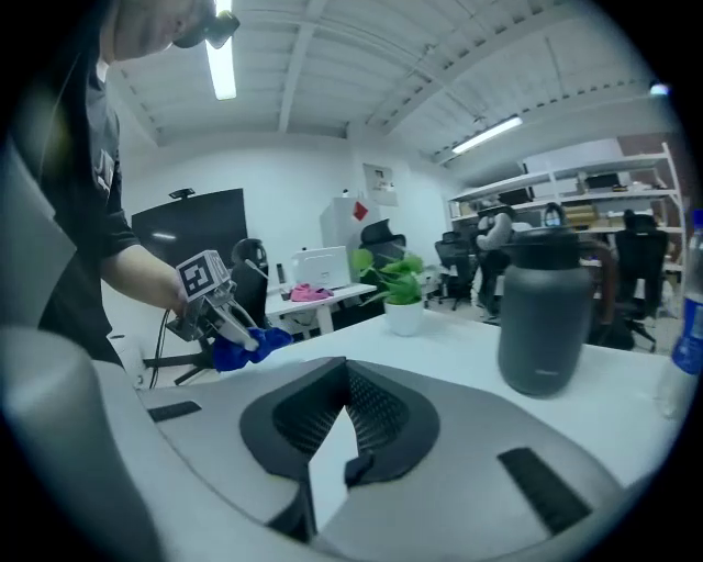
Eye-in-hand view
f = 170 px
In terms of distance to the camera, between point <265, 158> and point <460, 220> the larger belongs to point <460, 220>.
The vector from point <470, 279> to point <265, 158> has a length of 10.5 ft.
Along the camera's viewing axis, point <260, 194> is 5.5 ft out.
